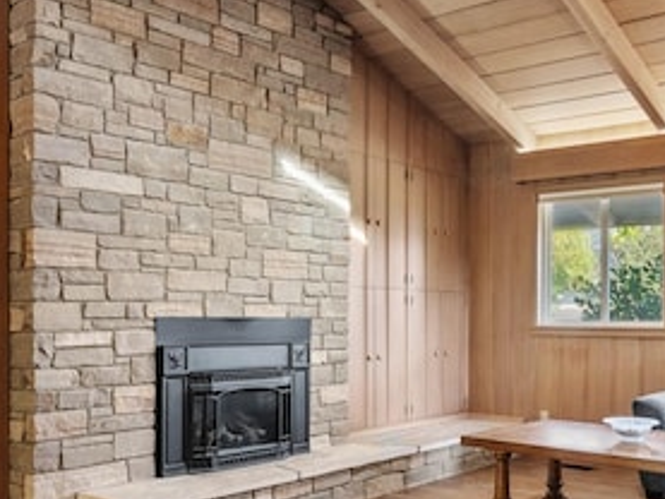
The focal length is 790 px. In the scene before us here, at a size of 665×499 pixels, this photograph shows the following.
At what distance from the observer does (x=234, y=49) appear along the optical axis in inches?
186

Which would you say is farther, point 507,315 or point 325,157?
point 507,315

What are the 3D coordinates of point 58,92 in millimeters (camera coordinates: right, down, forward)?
(-1203, -695, 3970)

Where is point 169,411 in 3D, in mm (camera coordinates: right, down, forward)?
(-817, 846, 4236)

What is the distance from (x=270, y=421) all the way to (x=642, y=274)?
2.85m

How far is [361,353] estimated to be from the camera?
5.62 m

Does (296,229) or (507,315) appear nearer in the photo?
(296,229)

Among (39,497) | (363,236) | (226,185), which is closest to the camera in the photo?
(39,497)

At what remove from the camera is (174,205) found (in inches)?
171

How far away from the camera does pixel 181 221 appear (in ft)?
14.4

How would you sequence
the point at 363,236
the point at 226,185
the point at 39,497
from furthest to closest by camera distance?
the point at 363,236 → the point at 226,185 → the point at 39,497

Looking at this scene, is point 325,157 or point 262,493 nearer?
point 262,493

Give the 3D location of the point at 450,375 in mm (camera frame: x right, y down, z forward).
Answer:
(956, 1020, 6273)

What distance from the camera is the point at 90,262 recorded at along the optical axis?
13.2ft

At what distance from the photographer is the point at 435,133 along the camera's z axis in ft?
20.8

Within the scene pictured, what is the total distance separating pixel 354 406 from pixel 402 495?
1.00m

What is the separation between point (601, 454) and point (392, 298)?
269 cm

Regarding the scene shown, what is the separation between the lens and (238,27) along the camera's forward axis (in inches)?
188

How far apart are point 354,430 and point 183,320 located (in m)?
1.76

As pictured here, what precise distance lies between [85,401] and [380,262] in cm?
248

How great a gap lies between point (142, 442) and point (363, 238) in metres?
2.21

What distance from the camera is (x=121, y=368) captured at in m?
4.09

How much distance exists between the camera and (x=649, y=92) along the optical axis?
4.87m
